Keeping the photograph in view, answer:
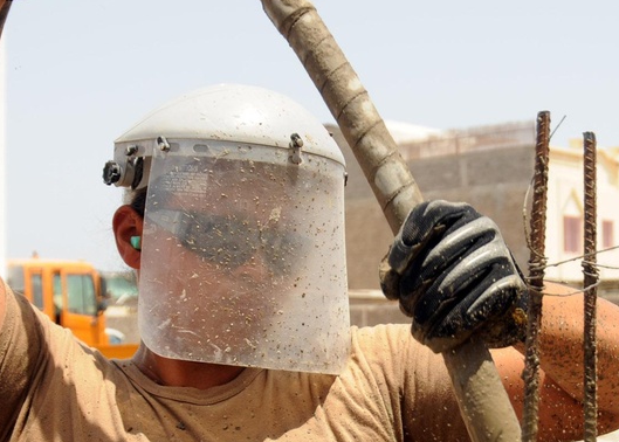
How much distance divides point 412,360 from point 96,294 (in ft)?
43.6

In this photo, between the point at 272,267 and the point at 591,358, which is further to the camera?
the point at 272,267

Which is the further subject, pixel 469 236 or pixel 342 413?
pixel 342 413

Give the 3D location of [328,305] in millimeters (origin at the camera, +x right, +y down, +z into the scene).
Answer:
(41, 186, 2280)

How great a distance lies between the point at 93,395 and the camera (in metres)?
2.16

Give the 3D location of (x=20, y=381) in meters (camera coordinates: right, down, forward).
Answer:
(-0.59, 0.33, 2.14)

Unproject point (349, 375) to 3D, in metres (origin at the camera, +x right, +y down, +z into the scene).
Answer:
(0.09, 0.35, 2.33)

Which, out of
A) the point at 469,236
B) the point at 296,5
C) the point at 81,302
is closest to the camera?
the point at 469,236

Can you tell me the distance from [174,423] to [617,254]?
878 inches

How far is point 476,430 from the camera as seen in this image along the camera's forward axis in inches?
64.0

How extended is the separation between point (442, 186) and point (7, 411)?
889 inches

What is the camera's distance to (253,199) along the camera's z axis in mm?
2206

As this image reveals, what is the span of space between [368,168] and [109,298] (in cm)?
1377

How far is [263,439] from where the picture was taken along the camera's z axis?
2.16 m

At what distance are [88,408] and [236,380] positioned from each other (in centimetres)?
33

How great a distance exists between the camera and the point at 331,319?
2278 mm

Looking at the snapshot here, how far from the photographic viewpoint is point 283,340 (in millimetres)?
2195

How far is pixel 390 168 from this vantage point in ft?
5.87

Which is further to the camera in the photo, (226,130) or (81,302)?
(81,302)

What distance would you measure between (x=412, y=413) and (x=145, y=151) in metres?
0.83

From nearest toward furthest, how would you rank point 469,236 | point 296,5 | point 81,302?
point 469,236
point 296,5
point 81,302

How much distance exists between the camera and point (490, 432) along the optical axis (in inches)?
63.5

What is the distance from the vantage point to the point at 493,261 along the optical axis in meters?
1.56
